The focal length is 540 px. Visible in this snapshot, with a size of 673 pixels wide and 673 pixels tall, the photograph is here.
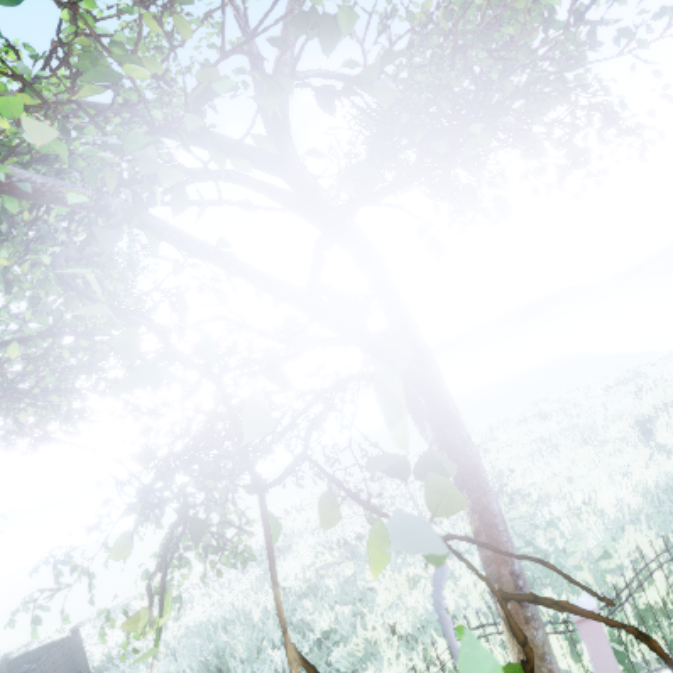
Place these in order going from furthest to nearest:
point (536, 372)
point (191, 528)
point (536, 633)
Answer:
point (536, 372) → point (536, 633) → point (191, 528)

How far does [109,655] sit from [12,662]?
142 inches

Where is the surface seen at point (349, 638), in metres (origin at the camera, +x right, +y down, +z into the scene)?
(0.54, 8.35, 16.53)

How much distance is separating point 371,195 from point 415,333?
278cm

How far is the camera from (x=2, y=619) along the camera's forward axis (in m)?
49.6

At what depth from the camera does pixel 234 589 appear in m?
27.4

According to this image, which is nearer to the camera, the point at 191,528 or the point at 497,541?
the point at 191,528

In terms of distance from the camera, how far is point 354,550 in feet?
79.7

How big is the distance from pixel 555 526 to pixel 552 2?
18376 mm

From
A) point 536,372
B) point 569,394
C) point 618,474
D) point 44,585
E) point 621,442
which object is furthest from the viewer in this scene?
point 536,372

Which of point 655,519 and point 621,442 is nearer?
point 655,519

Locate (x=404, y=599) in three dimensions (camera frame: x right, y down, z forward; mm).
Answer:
(2284, 7965, 17713)

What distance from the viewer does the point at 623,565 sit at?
514 inches

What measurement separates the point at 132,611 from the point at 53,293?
97.9ft

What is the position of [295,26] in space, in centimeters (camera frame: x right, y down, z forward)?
(-15, -118, 195)

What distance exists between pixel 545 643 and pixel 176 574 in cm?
3490

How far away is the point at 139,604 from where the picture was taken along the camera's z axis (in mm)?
32031

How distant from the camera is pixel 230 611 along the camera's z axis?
23.1m

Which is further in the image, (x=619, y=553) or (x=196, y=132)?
(x=619, y=553)

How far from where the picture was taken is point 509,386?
63.4 metres

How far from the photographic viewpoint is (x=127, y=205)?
482cm

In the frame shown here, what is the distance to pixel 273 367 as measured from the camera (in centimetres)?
132

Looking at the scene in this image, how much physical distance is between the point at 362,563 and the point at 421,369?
17.1 meters
